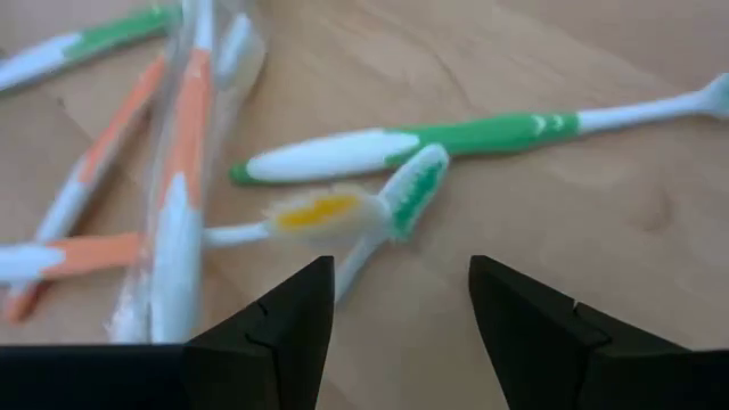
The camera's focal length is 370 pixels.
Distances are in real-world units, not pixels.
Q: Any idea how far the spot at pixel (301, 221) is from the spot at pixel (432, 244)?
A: About 1.7 inches apart.
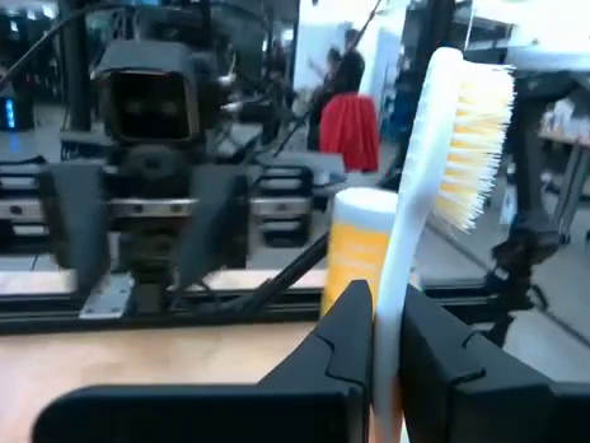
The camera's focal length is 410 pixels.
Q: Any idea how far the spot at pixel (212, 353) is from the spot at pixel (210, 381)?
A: About 2.0 inches apart.
